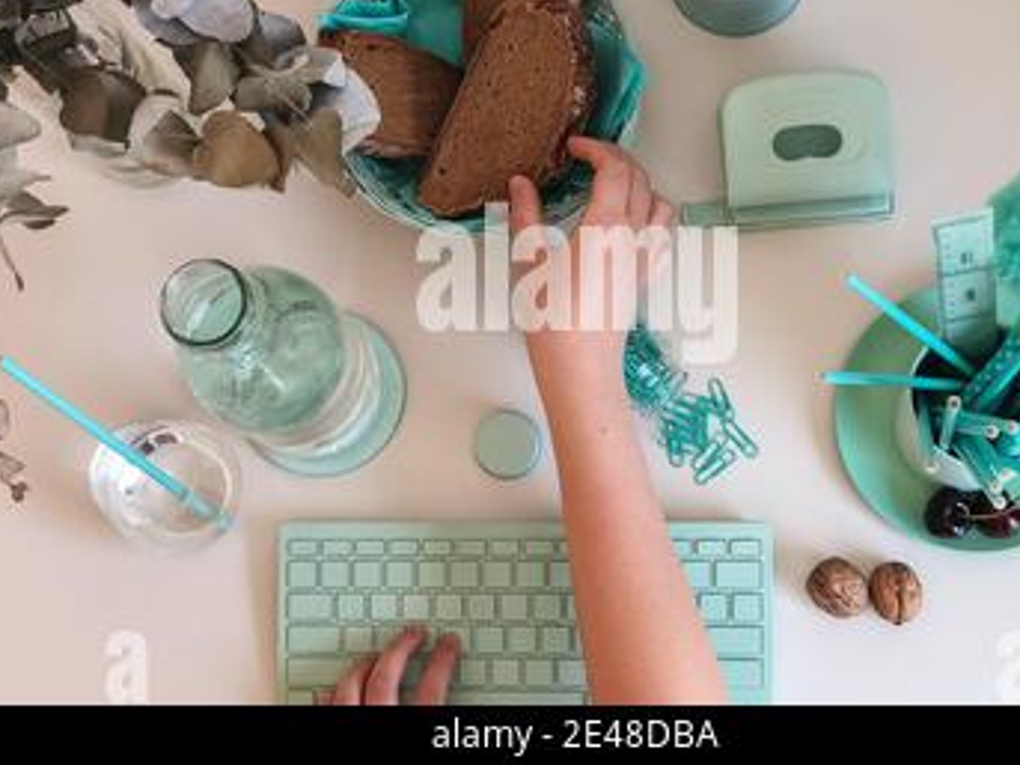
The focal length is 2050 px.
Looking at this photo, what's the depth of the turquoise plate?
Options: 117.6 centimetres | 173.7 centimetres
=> 117.6 centimetres
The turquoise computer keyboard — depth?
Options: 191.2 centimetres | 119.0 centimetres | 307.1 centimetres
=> 119.0 centimetres
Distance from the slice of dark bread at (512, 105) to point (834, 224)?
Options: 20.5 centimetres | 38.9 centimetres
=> 20.5 centimetres
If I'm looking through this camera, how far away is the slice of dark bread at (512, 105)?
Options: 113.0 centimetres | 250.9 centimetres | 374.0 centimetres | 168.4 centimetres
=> 113.0 centimetres
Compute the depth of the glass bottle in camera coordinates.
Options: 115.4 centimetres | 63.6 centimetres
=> 115.4 centimetres
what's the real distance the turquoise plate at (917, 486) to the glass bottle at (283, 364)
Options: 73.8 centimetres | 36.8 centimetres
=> 36.8 centimetres
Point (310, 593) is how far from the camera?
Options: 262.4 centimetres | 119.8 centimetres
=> 119.8 centimetres
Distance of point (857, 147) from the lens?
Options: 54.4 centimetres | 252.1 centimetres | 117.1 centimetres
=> 117.1 centimetres
